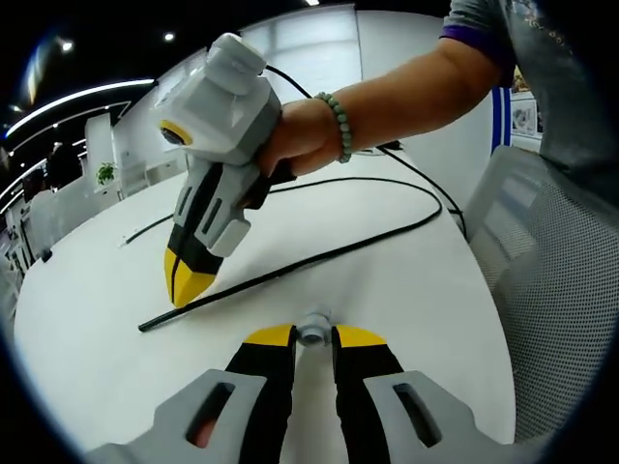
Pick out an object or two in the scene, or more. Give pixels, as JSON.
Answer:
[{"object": "mesh chair", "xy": [551, 289]}, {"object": "cable gland", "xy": [311, 332]}]

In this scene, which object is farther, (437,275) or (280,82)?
(280,82)

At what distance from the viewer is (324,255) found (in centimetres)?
23.7

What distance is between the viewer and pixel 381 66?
5.240 ft

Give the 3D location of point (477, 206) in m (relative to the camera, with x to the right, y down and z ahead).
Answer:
(0.269, -0.045, 0.252)

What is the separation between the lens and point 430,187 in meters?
0.48

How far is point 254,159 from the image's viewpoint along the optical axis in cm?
13.5

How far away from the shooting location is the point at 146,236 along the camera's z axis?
308 mm

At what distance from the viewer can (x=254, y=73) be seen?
0.09 meters

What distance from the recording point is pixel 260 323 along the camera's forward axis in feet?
0.52

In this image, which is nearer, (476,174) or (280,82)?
(476,174)

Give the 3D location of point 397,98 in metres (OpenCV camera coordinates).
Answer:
(0.077, -0.125, 0.145)

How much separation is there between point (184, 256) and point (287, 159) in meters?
0.12

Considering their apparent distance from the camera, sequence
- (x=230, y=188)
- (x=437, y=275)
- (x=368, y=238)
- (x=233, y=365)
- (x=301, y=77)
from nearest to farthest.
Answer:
(x=233, y=365), (x=230, y=188), (x=437, y=275), (x=368, y=238), (x=301, y=77)

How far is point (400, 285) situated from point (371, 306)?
4.4cm

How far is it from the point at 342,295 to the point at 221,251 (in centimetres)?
11.5

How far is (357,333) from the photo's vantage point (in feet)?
0.31

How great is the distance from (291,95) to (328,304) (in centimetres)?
261.9
